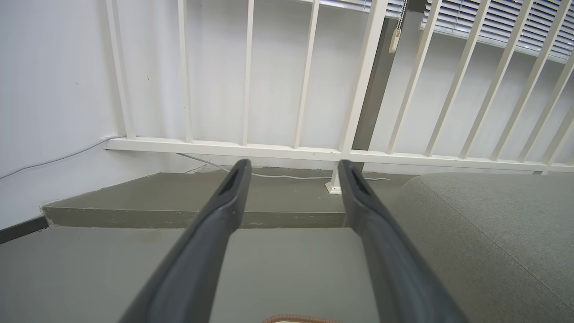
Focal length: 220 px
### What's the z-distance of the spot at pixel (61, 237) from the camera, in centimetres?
63.5 cm.

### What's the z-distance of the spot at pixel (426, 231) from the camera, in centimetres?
51.4 cm.

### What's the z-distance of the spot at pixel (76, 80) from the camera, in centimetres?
58.9 cm.

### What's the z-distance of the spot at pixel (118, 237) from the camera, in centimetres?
66.9 cm.

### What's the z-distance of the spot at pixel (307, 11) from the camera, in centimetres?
84.8 cm.

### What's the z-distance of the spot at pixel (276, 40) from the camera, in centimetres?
88.2 cm.

